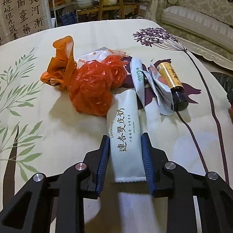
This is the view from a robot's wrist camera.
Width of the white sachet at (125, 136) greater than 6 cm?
No
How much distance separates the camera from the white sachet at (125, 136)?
12.1 cm
